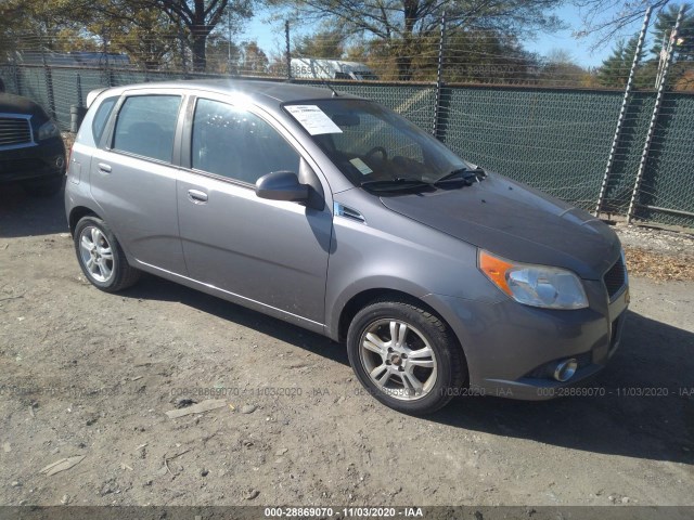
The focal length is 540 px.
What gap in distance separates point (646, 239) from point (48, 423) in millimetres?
6633

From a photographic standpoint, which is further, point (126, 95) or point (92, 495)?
point (126, 95)

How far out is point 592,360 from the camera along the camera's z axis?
292 centimetres

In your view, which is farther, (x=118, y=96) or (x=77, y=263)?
(x=77, y=263)

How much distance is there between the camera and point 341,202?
3.12 meters

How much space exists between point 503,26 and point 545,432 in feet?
67.0

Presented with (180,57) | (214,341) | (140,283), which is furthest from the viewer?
(180,57)

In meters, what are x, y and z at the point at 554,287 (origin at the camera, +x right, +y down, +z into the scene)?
(1.05, 0.14, 2.74)

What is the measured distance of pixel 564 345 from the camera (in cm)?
272

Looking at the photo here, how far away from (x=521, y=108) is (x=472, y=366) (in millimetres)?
5885

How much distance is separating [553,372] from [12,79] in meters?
18.7

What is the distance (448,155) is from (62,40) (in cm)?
2269

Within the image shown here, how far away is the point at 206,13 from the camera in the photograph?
22.9 m

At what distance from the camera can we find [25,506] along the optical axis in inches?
94.1

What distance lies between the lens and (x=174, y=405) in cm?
315

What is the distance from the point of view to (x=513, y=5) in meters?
20.1

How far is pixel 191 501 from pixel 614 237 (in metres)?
2.87

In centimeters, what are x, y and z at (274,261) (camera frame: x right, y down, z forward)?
(-45, 1, 338)

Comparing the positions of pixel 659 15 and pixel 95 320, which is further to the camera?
pixel 659 15

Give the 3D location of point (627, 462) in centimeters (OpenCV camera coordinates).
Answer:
(146, 105, 282)

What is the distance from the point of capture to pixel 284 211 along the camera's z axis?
10.8ft

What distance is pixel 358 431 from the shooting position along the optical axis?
2977mm

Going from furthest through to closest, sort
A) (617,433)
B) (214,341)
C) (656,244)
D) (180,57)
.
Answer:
1. (180,57)
2. (656,244)
3. (214,341)
4. (617,433)
